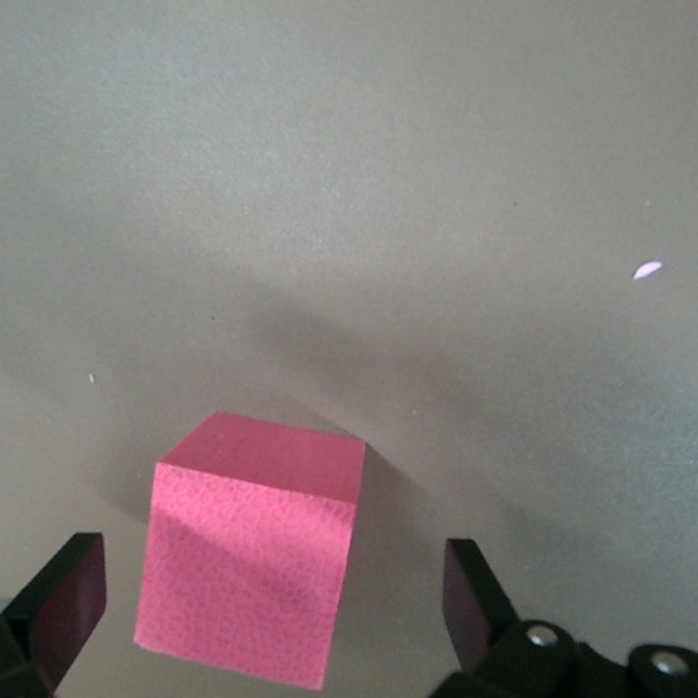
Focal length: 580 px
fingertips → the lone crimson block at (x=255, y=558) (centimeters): 0.7
